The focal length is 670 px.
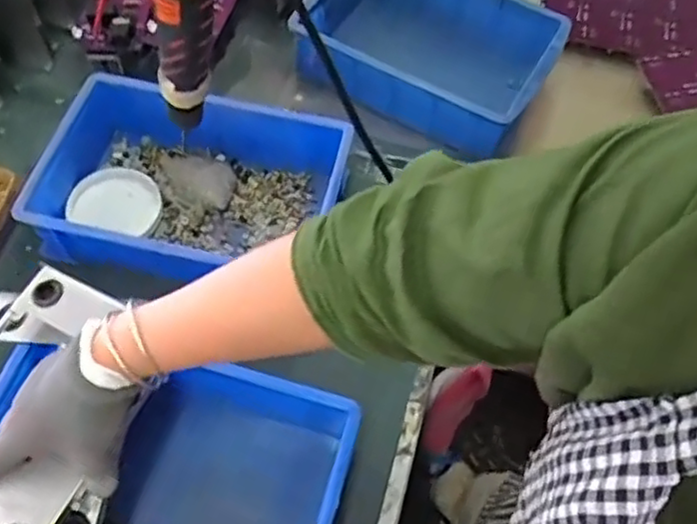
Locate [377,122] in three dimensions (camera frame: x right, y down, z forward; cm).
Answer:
(3.5, -16.6, 80.0)

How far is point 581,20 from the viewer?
0.897m

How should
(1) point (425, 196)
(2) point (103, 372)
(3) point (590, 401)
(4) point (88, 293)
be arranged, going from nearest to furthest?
1. (3) point (590, 401)
2. (1) point (425, 196)
3. (2) point (103, 372)
4. (4) point (88, 293)

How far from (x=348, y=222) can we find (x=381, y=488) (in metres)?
0.329

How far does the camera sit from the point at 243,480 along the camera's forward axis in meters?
0.608

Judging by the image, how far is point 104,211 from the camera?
737 millimetres

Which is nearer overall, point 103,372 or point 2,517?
point 103,372

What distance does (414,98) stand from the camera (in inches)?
30.10

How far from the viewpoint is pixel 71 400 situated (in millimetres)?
440

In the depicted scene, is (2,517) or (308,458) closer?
(2,517)

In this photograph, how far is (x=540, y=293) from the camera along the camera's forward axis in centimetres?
29.6

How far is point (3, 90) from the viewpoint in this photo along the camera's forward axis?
791 mm

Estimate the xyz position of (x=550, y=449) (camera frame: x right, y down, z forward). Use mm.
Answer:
(95, 88, 324)

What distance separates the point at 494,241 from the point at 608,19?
0.711 metres

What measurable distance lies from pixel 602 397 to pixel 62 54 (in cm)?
80.2

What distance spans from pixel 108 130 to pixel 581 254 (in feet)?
2.095

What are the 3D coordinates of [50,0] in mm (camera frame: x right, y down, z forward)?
(-365, -320, 810)

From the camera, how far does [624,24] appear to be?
878 mm

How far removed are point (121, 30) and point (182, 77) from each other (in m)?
0.314

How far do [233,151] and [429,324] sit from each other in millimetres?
482

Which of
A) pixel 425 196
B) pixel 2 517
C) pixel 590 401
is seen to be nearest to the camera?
pixel 590 401

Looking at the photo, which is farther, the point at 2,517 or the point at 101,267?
the point at 101,267

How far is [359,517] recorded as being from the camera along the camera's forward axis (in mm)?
607
